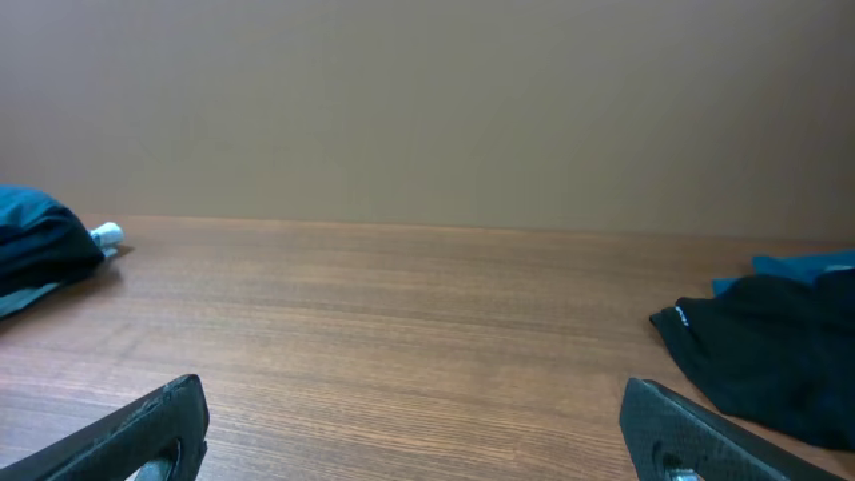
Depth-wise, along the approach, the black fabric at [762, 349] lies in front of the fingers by 0.211 m.
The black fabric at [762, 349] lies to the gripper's right.
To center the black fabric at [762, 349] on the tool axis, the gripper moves 0.274 m right and 0.156 m down.
